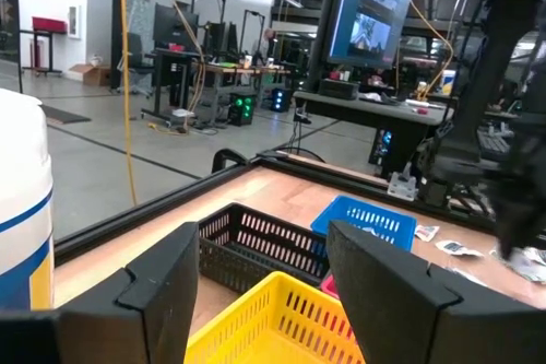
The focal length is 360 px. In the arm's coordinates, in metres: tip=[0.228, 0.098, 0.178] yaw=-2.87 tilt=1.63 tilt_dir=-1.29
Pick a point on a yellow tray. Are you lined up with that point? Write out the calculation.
Yellow tray: pixel (280, 320)
Spot straight below the gripper: below the picture
Gap right in the picture ≈ 0.062 m
Gap up in the picture ≈ 0.172 m
Picture right, in the arm's axes = (cos(yaw), sin(yaw)) = (cos(-2.87), sin(-2.87)) = (-0.963, -0.268)
Picture up, in the arm's axes = (-sin(yaw), cos(yaw)) = (0.268, -0.963)
Move = gap right × picture right + gap up × picture up = 0.062 × (-0.963, -0.268) + 0.172 × (0.268, -0.963) = (-0.014, -0.182) m
New position = tip + move = (0.228, 0.098) + (-0.014, -0.182) = (0.214, -0.084) m
Length of the move = √((-0.014)² + (-0.182)²) = 0.183 m
Lined up (within 0.02 m)? 0.183 ≥ 0.02, so no
